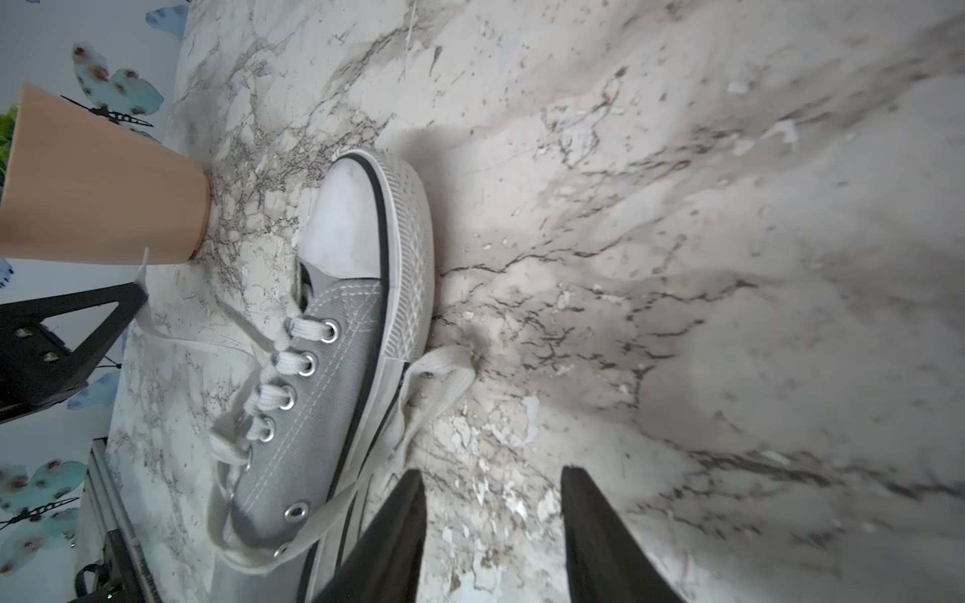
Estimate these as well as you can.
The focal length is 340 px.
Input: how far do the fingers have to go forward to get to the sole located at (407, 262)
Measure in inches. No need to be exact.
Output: 3 inches
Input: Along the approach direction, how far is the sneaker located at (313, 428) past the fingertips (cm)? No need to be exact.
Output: 4 centimetres
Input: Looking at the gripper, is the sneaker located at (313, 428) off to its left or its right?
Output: Left
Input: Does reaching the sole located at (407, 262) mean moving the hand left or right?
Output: Left
